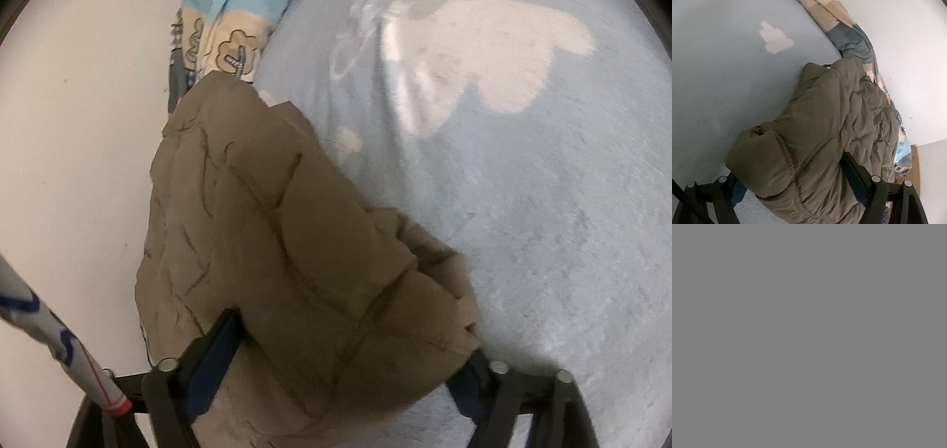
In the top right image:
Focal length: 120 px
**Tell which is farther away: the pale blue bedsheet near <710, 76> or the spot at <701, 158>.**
the pale blue bedsheet near <710, 76>

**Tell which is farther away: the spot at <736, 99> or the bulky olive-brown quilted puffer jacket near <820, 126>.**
the spot at <736, 99>

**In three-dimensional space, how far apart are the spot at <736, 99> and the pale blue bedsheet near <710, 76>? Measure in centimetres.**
4.1 centimetres

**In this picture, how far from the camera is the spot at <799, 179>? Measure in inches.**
2.8 inches

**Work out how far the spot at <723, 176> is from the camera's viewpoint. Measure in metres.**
0.062 metres

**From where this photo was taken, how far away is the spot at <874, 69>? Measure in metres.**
0.453 metres

